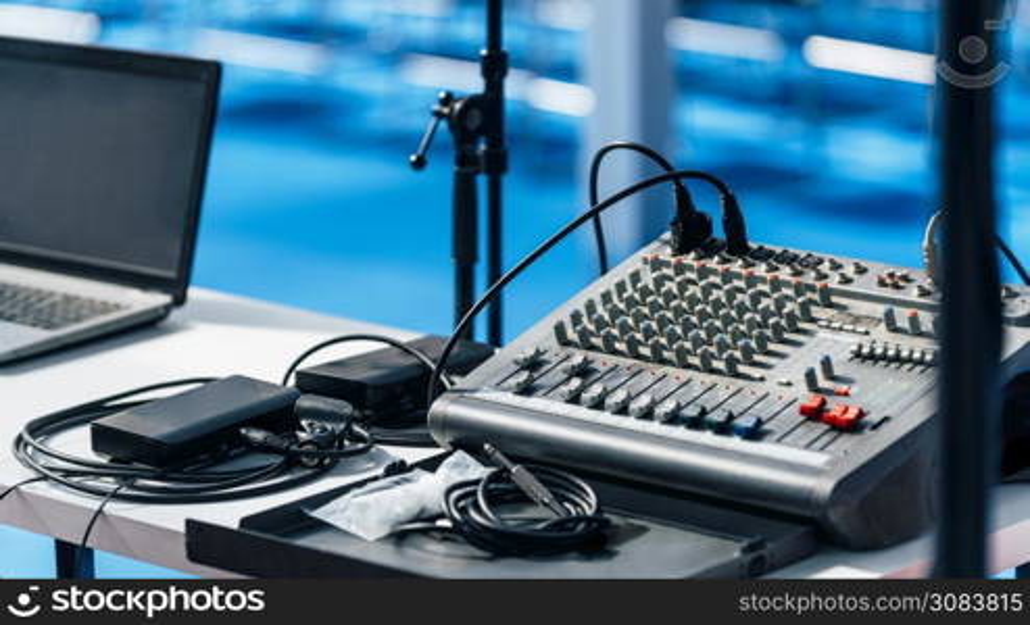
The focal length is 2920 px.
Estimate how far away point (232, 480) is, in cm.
209.9
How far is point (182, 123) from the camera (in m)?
2.576
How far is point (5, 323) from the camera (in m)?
2.533
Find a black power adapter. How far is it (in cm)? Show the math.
Pixel: (192, 421)
Edge pixels: (94, 446), (299, 394)
Apparent span = √((299 - 94)² + (446 - 394)²) = 211 px
True span ≈ 15.5 cm
Distance from the camera = focal length × true span / apparent span = 2920 × 15.5 / 211 = 214.5 cm
